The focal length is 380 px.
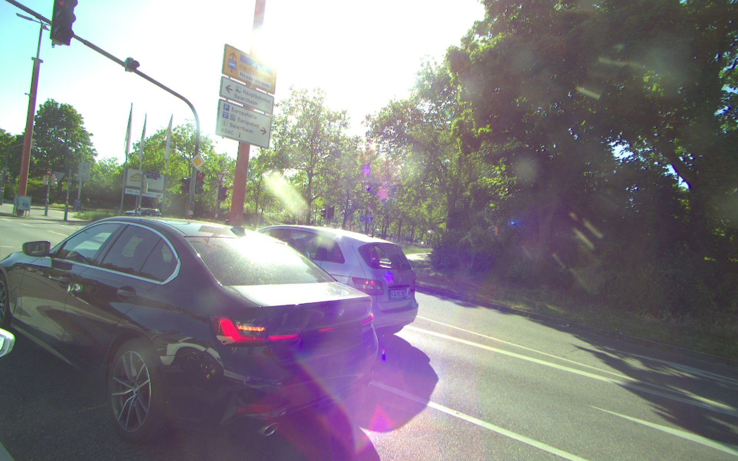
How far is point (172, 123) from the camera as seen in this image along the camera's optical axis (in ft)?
116

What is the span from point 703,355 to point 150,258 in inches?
408

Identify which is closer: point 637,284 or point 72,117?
point 637,284

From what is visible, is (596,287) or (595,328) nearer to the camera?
(595,328)

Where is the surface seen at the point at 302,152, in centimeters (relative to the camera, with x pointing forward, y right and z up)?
(3364, -604, 751)

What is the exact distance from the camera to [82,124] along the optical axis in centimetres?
5656

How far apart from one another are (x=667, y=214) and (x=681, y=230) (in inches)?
46.6

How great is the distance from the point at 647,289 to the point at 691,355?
11.0 ft

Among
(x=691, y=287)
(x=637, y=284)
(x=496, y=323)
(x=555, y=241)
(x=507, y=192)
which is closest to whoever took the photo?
(x=496, y=323)

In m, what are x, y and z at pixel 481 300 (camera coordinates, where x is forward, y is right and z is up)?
(11.96, 3.50, -1.82)

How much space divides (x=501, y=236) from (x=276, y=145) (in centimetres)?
2364

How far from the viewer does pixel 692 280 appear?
10950 mm

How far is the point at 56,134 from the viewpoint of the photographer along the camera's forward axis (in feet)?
172

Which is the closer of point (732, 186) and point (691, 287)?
point (732, 186)

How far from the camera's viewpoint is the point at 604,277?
11957mm

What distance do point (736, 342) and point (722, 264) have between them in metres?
4.92

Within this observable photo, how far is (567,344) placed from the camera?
7730 millimetres

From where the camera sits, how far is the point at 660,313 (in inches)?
425

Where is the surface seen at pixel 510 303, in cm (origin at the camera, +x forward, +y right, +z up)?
(1169, 431, -186)

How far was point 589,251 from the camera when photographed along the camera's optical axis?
44.0 ft

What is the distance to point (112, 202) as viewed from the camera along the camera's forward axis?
6141 cm

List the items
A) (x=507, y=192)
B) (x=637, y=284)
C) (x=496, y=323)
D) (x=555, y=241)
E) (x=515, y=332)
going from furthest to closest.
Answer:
(x=555, y=241) → (x=507, y=192) → (x=637, y=284) → (x=496, y=323) → (x=515, y=332)

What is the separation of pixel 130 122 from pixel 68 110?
32.6 m
